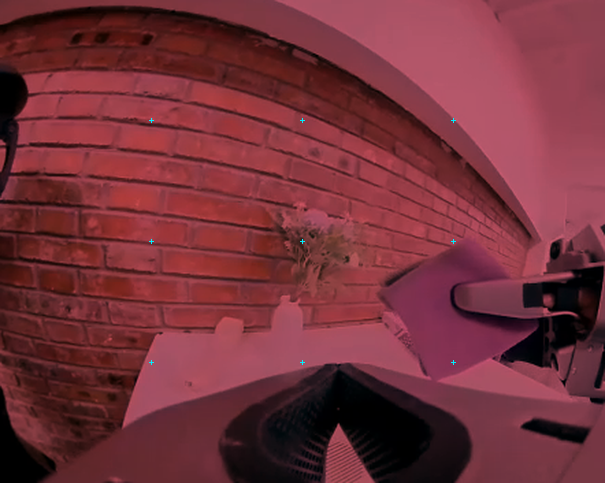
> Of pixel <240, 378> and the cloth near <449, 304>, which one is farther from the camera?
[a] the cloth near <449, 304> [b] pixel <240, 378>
b
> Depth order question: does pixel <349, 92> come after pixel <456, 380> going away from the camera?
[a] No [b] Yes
b
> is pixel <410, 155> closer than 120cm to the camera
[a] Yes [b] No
a
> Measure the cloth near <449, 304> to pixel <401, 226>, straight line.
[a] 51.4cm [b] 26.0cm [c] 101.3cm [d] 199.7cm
a
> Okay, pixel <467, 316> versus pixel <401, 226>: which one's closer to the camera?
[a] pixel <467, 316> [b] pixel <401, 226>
a
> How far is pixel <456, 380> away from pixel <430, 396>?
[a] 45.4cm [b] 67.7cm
a
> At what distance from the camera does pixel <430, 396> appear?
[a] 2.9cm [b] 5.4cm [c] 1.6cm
b
